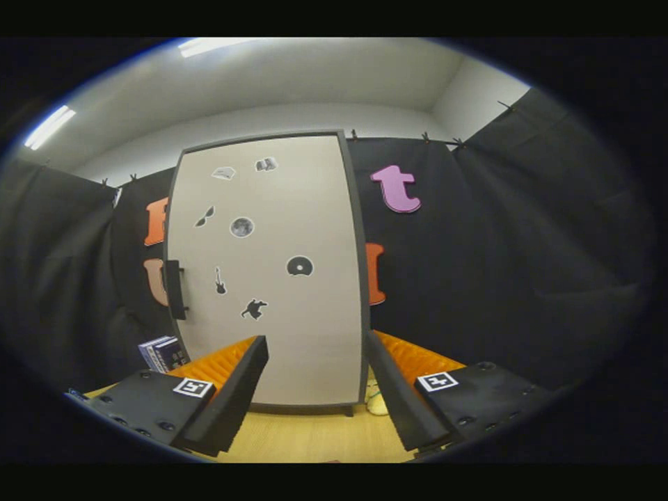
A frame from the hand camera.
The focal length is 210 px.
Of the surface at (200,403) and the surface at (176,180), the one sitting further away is the surface at (176,180).
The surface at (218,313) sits 35.7 centimeters from the camera.
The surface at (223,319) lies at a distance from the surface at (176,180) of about 34.1 centimeters.
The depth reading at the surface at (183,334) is 34.4 centimeters.
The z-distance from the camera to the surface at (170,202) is 36.4 centimeters.
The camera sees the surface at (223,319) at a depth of 35.8 centimeters.
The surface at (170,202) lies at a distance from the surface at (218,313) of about 28.1 centimeters.
